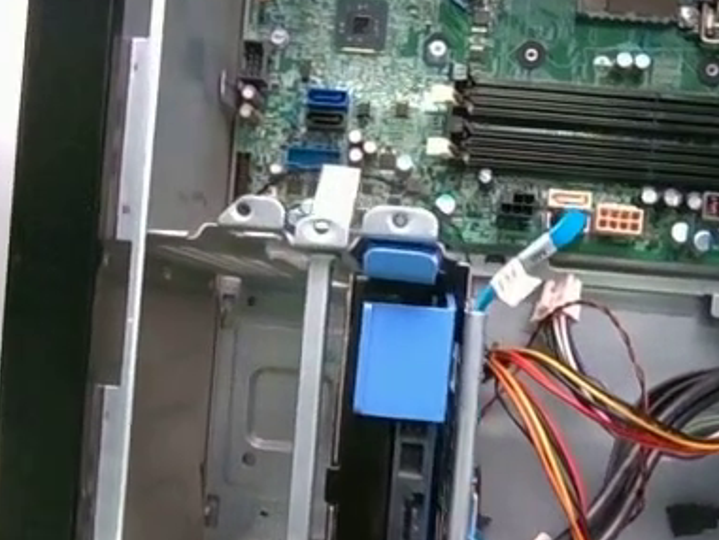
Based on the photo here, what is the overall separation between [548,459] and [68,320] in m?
0.163

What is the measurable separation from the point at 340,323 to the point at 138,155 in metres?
0.060

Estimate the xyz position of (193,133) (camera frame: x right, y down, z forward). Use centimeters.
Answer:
(-6.1, -5.0, 28.5)

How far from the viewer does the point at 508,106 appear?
1.036 ft

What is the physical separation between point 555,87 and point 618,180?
1.83 inches

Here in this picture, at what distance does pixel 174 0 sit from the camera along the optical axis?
259 millimetres

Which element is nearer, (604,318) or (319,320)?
(319,320)

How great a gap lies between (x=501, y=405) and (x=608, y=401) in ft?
0.249

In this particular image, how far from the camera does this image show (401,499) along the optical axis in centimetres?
17.6

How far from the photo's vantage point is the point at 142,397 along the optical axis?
0.241 m

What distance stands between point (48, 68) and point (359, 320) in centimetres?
8.7

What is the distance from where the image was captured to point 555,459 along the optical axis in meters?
0.249

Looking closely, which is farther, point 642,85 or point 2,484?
point 642,85

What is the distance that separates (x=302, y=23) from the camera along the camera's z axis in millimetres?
332

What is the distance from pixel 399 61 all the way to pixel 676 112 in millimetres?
118

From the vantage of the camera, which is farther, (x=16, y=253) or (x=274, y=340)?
(x=274, y=340)

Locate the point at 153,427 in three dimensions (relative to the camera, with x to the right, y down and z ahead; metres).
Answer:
(-0.070, 0.054, 0.255)

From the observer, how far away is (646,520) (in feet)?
1.043

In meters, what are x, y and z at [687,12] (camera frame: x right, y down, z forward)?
(0.139, -0.109, 0.319)

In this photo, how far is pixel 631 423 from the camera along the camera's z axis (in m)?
0.249

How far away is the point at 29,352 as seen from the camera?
0.540ft
